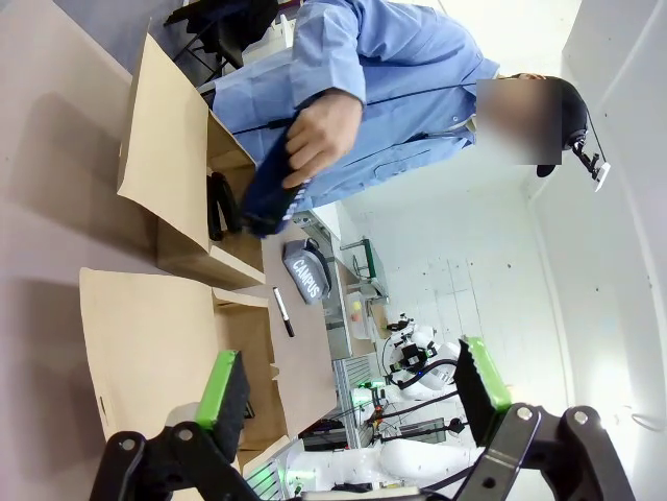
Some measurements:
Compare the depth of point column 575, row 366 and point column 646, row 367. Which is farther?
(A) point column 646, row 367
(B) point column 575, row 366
B
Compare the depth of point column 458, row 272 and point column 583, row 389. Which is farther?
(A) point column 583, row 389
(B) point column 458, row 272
B
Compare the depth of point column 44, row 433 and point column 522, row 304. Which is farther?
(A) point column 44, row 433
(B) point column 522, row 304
B
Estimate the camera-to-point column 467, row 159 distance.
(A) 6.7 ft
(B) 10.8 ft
B
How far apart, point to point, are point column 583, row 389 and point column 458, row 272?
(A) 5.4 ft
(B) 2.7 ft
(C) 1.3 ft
A
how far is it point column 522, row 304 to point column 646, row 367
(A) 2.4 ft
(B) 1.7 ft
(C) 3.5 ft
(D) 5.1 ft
D
